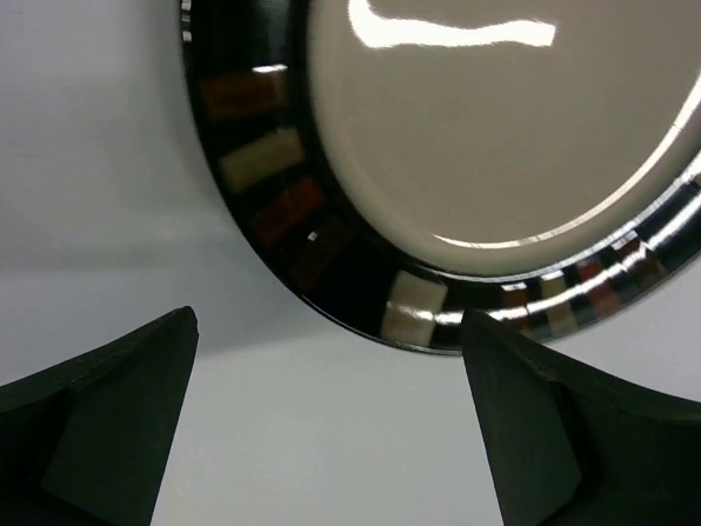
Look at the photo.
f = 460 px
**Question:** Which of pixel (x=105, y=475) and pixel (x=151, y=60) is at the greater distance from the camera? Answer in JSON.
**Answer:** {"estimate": "pixel (x=151, y=60)"}

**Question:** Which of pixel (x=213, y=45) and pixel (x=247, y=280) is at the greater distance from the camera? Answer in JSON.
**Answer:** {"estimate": "pixel (x=247, y=280)"}

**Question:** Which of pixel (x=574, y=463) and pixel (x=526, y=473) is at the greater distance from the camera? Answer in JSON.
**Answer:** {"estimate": "pixel (x=526, y=473)"}

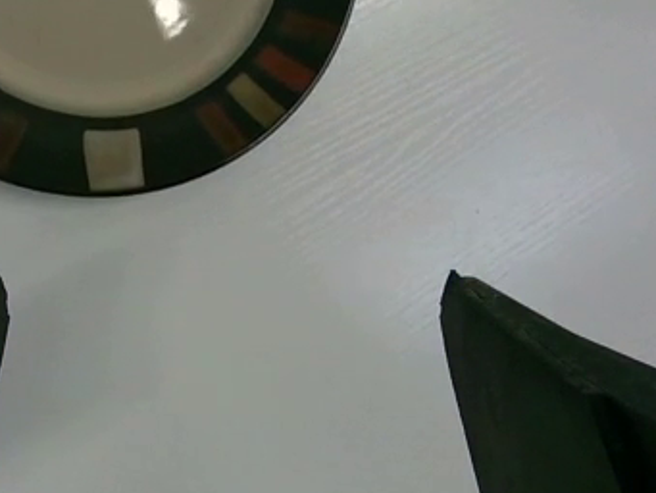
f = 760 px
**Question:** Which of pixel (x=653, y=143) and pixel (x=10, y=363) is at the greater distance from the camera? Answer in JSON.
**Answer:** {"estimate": "pixel (x=653, y=143)"}

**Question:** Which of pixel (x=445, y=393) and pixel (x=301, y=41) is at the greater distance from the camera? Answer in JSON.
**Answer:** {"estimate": "pixel (x=445, y=393)"}

